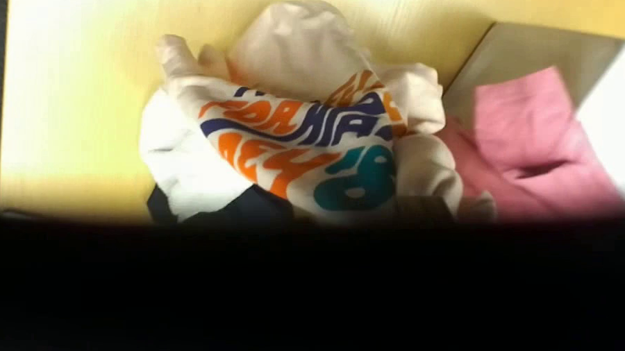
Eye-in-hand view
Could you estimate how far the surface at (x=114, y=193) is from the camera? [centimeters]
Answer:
Depth: 67.7 cm.
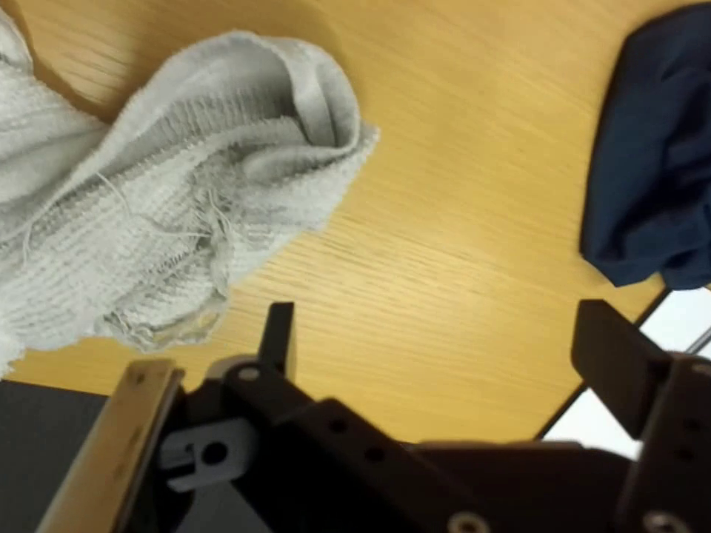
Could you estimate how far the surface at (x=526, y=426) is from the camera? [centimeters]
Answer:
Depth: 46.9 cm.
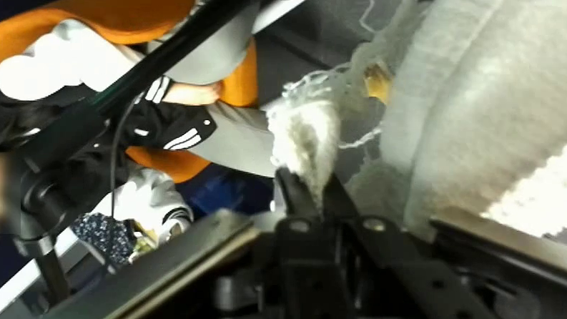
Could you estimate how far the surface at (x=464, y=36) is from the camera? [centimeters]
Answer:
Depth: 15.6 cm.
